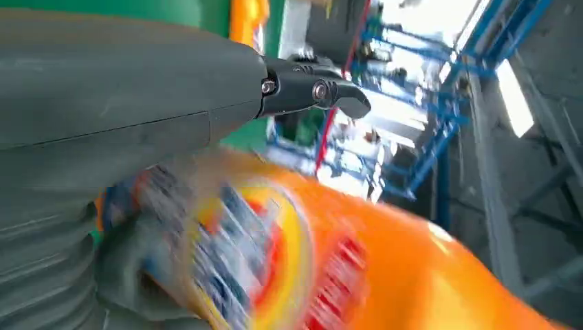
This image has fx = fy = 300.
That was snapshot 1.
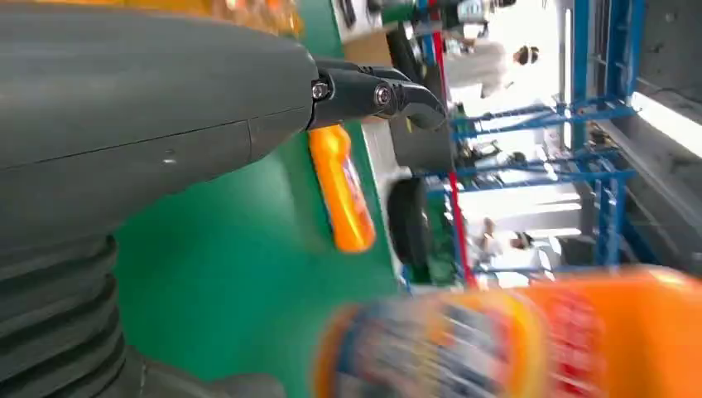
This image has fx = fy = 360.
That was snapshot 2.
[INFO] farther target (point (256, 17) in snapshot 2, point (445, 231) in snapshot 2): point (445, 231) in snapshot 2
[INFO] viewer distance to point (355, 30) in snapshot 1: 91.9 cm
